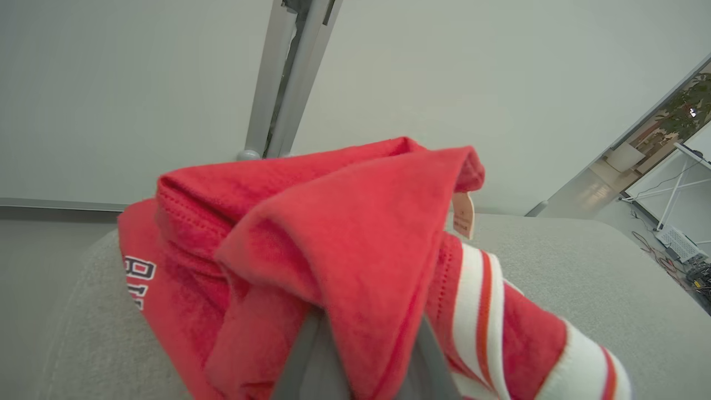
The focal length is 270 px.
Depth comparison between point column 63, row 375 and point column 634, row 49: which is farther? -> Point column 634, row 49
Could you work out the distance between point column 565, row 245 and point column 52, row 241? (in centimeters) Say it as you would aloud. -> Eighty-eight centimetres
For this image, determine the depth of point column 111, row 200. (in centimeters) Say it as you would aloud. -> Forty-seven centimetres
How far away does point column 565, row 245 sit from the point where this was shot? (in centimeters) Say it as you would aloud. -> Forty-four centimetres
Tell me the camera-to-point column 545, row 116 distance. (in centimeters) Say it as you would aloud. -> Sixty-five centimetres
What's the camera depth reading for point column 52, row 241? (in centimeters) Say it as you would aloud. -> Forty-five centimetres
